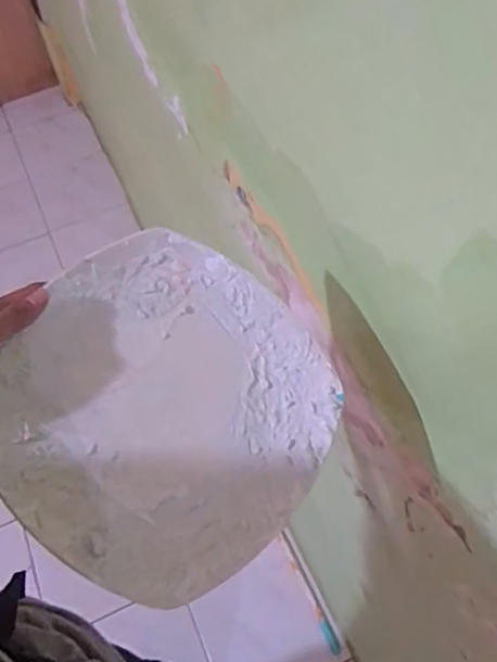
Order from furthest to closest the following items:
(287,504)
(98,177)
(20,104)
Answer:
(20,104)
(98,177)
(287,504)

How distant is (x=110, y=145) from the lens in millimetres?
2294

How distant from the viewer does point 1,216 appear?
230.3cm

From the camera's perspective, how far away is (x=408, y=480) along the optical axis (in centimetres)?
59.3

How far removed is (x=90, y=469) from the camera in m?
0.437

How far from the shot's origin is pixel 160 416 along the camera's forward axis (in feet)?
1.525

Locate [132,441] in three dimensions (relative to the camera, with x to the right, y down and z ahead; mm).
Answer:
(-83, 79, 453)

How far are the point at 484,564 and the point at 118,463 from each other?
12.14 inches

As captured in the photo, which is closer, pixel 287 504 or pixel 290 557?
pixel 287 504

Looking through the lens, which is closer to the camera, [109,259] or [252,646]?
[109,259]

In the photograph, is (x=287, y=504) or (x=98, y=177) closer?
(x=287, y=504)

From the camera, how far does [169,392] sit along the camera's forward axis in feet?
1.550

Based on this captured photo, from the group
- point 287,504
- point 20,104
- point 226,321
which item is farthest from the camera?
point 20,104

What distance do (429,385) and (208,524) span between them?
0.213 metres

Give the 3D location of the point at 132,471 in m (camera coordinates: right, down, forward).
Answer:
(-0.081, 0.098, 0.444)

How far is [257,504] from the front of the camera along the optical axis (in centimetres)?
44.5

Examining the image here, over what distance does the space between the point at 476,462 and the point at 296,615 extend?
1.047m

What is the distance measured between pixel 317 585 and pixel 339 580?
52 mm

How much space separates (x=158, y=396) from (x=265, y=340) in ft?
0.302

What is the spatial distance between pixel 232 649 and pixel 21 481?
3.729 feet

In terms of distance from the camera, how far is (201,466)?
455 mm

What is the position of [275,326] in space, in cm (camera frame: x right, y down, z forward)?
(2.1, -0.4, 49.0)

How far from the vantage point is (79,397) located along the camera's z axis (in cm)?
45.3
